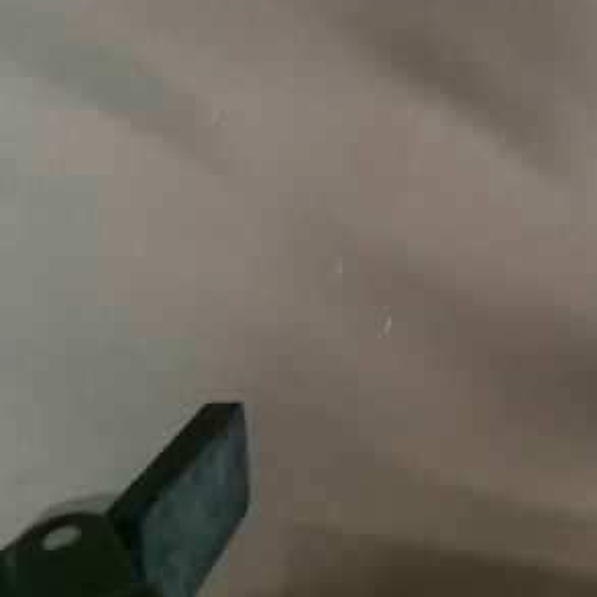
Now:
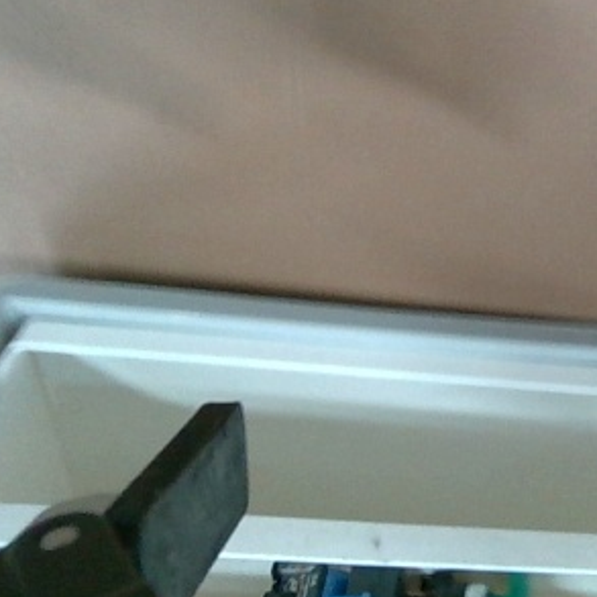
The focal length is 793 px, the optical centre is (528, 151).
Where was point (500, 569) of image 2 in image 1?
out of view
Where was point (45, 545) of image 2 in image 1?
on the gripper
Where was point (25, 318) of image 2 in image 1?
out of view
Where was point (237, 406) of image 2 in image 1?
on the gripper
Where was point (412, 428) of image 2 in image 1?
out of view
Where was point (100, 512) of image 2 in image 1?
on the gripper
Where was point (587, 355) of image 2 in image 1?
out of view
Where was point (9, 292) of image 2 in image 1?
out of view
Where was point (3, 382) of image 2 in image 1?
out of view
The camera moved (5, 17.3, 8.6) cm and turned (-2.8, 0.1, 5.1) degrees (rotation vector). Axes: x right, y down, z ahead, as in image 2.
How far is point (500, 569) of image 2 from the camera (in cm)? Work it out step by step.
Same point in image 1: out of view, so can't triangulate
Estimated depth ≈ 22.1 cm
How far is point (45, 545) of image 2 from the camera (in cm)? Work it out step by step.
Same point in image 1: it moves with the camera, so can't triangulate
Estimated depth ≈ 10.2 cm
